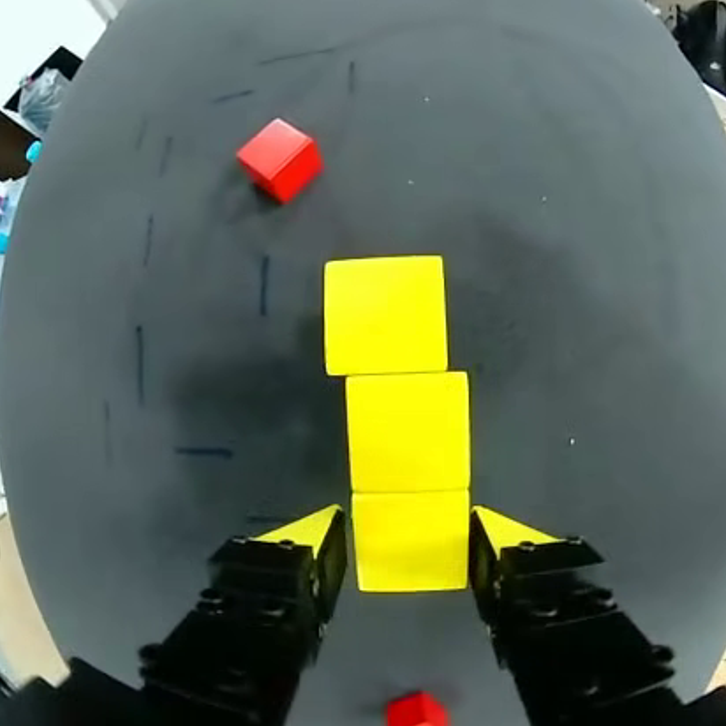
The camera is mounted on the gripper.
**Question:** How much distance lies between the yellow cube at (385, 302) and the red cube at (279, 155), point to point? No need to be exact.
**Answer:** 123 mm

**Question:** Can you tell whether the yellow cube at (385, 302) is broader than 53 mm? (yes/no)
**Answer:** No

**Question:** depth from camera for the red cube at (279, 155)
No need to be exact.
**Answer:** 154 mm

